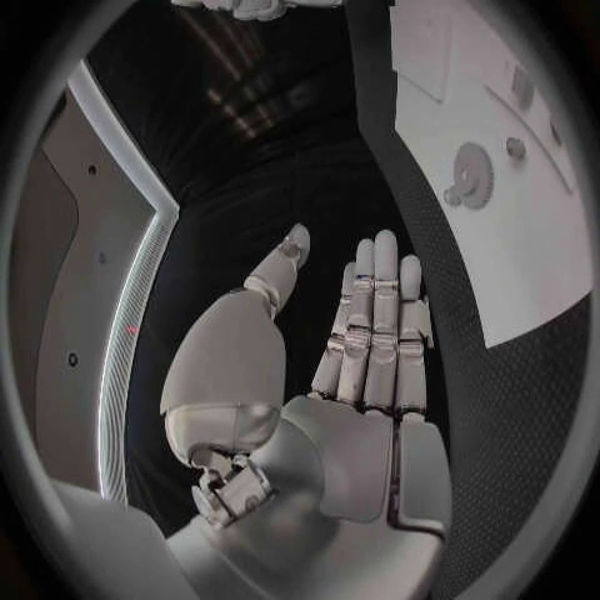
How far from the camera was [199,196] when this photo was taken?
1.324 metres

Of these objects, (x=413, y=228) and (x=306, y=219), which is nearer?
(x=413, y=228)

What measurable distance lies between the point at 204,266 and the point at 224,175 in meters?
0.709

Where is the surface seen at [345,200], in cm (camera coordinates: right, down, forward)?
(23.6, -44.2, 86.6)

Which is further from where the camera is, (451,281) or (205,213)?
(205,213)

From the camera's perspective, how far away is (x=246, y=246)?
954 mm

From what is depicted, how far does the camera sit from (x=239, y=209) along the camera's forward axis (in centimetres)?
107.6

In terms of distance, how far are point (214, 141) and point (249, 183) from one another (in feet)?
1.338

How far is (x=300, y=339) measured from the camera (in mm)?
632

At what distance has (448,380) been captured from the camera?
0.233 meters

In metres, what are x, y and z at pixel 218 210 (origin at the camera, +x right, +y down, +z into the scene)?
(-0.656, -0.556, 1.153)

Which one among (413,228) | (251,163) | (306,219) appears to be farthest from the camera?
(251,163)

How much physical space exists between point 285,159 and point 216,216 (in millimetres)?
621

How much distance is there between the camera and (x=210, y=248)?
105.1 cm

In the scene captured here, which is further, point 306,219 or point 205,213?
point 205,213

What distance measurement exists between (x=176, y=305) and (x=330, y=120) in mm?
1492

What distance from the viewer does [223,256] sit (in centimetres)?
98.9

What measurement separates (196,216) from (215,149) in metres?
0.480

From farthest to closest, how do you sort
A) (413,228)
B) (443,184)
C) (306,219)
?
(306,219), (413,228), (443,184)

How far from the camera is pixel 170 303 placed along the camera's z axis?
1.035 metres

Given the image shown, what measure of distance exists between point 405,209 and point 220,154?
4.543 feet

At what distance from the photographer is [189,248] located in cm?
113.5

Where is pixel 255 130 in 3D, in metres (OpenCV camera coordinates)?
(-0.341, -0.977, 0.967)
